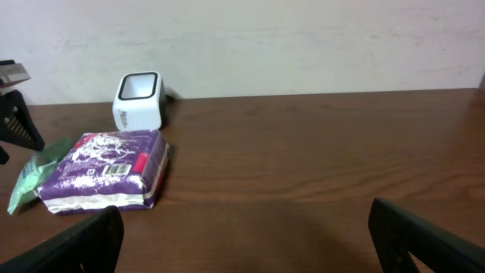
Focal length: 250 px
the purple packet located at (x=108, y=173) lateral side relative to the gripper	left
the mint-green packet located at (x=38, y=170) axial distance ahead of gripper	20.2 centimeters
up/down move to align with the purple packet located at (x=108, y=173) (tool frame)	9.4 centimeters down
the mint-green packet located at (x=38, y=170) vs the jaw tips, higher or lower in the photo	higher
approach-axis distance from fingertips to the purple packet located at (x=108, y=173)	17.8 centimeters
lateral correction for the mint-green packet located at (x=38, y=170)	left
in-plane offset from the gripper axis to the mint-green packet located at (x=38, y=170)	27.1 centimeters to the left and 10.6 centimeters down
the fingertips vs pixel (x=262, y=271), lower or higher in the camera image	higher
